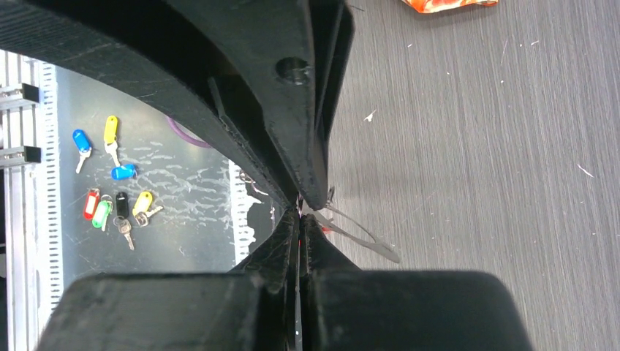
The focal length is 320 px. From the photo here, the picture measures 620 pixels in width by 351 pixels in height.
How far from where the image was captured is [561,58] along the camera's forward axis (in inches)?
16.78

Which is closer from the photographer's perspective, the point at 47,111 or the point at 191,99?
the point at 191,99

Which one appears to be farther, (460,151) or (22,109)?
(22,109)

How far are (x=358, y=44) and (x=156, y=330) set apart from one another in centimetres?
51.0

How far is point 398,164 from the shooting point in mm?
463

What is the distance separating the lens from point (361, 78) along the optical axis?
0.48 metres

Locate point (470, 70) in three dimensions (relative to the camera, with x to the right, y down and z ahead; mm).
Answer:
(235, -155, 448)

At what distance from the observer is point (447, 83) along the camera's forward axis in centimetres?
45.3

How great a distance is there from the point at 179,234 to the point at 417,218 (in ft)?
1.24

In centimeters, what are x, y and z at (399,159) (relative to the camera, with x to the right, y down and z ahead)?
(13.7, -2.9, 46.3)

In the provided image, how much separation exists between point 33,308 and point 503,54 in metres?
0.89

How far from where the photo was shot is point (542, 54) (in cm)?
43.1

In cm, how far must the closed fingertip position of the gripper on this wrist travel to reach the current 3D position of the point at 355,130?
34.9

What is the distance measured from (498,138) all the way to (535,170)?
6.3cm

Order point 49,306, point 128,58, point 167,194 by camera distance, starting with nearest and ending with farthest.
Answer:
point 128,58, point 167,194, point 49,306

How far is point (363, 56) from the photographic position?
0.48 m

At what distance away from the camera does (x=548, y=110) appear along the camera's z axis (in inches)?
16.82

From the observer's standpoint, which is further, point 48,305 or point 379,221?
point 48,305

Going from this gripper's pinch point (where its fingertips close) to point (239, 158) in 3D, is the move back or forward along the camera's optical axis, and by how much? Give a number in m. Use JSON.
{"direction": "back", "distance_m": 0.039}

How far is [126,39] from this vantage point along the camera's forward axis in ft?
0.20

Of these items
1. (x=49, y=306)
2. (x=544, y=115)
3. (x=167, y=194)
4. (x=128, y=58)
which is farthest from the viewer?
(x=49, y=306)

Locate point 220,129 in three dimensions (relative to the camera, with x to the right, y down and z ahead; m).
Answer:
(-0.026, -0.015, 0.096)

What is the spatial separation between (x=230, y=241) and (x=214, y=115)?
442mm

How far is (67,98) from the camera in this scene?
0.58 meters

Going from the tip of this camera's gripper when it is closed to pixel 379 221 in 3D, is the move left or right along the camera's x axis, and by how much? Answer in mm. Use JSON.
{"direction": "right", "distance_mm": 111}

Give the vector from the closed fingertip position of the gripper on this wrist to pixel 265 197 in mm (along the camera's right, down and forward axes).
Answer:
(-61, 11, 348)

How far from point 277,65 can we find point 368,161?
1.360 ft
